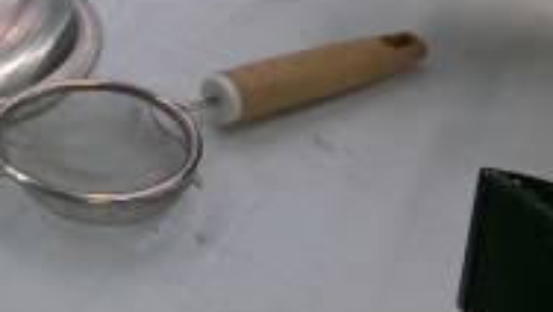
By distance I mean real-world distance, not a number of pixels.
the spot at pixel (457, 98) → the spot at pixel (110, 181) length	17.0 centimetres.
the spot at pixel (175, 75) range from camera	26.8 centimetres.
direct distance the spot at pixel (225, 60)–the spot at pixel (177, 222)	10.4 centimetres.
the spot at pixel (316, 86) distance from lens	26.5 centimetres.
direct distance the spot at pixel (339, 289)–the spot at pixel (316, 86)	9.3 centimetres.
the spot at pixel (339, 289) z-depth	20.3 centimetres.
